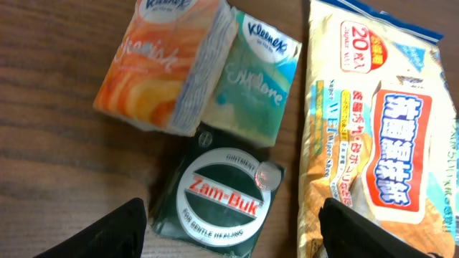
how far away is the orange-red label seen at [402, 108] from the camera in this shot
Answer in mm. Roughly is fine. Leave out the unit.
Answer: 163
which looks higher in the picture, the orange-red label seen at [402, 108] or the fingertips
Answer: the orange-red label seen at [402, 108]
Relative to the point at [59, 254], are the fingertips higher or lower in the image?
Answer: higher
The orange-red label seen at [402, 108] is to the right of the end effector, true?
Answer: yes
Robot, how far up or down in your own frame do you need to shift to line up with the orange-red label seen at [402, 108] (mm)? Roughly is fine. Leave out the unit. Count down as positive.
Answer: -14
